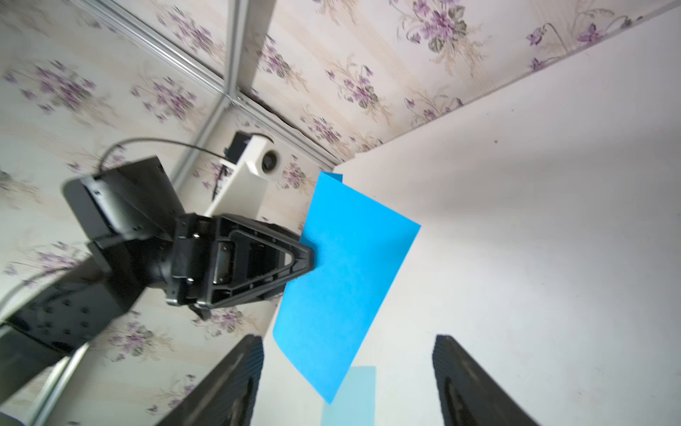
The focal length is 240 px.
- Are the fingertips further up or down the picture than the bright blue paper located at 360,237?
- Down.
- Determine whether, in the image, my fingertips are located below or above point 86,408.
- Above.
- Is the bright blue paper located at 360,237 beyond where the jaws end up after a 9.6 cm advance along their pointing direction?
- No.
